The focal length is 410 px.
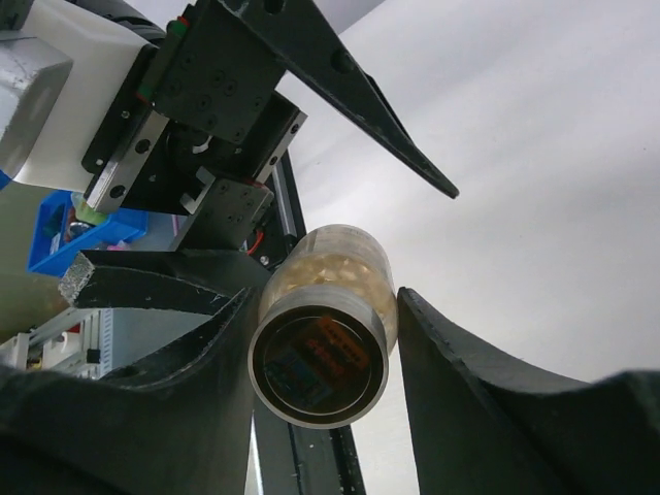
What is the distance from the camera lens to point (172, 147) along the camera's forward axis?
0.177 meters

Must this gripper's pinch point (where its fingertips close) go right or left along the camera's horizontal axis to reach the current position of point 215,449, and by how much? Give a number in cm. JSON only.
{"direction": "left", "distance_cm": 2.2}

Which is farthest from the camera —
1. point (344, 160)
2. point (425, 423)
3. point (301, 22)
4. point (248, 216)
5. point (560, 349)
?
point (344, 160)

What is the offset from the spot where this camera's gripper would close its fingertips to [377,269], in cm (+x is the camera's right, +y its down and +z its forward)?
(1.6, -1.0, -0.9)

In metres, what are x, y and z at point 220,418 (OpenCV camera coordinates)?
(-0.023, 0.034, 0.081)

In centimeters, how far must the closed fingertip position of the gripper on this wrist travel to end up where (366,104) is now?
7.8

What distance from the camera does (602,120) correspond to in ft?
1.439

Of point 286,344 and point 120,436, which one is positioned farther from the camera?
point 286,344

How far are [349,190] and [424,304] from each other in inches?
19.33

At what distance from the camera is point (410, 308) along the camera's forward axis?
4.64 inches

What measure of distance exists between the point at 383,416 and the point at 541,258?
0.254 metres

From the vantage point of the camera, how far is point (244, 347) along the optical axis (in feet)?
0.333

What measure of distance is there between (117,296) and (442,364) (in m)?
0.133

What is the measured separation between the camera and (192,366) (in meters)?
0.077

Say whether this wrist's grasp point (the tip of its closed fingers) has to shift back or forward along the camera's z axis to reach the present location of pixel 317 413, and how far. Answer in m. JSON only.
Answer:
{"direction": "back", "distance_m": 0.032}

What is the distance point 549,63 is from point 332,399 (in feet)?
1.749

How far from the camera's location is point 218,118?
162 mm

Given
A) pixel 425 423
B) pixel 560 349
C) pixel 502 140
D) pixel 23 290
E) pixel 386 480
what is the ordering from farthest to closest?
pixel 23 290 > pixel 502 140 > pixel 386 480 > pixel 560 349 > pixel 425 423

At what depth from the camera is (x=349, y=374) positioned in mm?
115

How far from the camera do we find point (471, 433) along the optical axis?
0.063 m

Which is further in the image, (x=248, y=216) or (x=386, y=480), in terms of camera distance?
(x=386, y=480)

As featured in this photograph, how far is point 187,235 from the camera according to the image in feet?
0.631

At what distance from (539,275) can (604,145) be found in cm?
15.7

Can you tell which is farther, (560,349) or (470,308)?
(470,308)

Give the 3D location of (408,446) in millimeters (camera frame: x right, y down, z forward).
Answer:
(83, 220, 450)

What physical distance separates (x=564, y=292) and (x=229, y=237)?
356mm

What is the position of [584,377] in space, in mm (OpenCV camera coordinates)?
(239, 122, 382)
